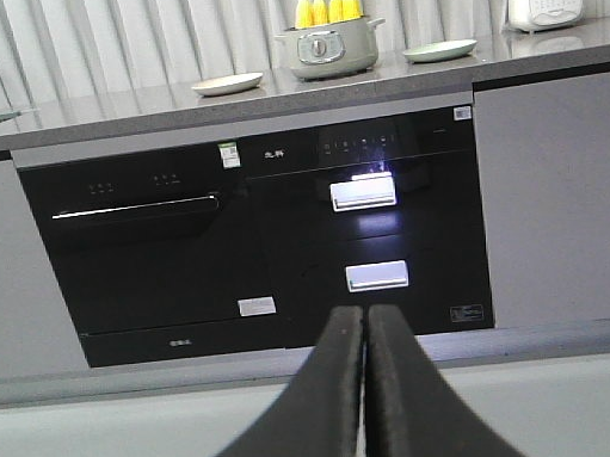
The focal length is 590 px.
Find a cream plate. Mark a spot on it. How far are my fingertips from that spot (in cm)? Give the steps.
Where the fingertips would meet: pixel (367, 349), depth ≈ 12.0 cm
Cream plate: pixel (227, 82), depth ≈ 167.0 cm
Forward = object depth − fingertip depth = 167.0 − 12.0 = 155.0 cm
Right of the fingertips ≈ -39.5 cm
Down from the fingertips ≈ -36.7 cm
Straight-line distance = √(forward² + right² + down²) = √(155.0² + (-39.5)² + (-36.7)²) = 164.1 cm
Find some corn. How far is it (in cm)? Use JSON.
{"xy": [336, 10], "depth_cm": 162.4}
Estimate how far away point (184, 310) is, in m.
1.658
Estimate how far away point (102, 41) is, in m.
2.044
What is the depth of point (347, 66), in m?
1.499
